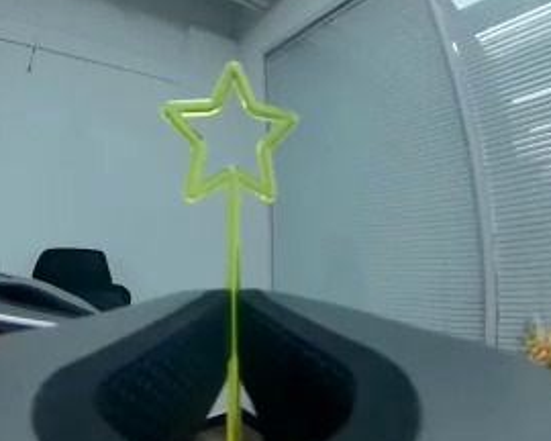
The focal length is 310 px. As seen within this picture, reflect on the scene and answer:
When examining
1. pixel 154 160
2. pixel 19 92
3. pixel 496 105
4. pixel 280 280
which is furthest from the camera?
pixel 280 280

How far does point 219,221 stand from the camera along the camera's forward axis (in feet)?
5.877

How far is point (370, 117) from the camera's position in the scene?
128.5 centimetres

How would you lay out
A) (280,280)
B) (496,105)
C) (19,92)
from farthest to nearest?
(280,280), (19,92), (496,105)

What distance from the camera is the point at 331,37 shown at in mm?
1390

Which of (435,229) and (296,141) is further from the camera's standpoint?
(296,141)

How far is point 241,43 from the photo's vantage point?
189.3 centimetres

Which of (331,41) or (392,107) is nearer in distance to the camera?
(392,107)

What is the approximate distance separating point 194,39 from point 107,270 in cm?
150.8

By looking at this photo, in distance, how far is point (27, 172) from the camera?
112.1 cm

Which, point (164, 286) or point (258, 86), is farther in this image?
point (258, 86)

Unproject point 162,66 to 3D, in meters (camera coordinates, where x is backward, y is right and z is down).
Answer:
(-1.573, -0.664, -0.896)

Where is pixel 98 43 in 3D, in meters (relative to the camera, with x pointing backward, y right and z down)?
(-1.311, -0.962, -0.933)

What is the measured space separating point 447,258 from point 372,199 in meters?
0.379

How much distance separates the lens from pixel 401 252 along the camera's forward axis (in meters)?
1.225

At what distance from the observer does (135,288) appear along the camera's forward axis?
1.466 meters

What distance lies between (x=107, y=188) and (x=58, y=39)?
84.9cm

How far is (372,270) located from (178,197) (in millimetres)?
1034

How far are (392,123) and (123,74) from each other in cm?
140.5

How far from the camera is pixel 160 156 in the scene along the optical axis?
1569 millimetres

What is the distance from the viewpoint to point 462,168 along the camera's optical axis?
3.391ft

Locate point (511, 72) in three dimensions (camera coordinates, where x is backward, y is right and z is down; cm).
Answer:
(-85.3, 82.0, -44.0)

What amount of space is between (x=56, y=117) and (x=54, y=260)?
684 mm
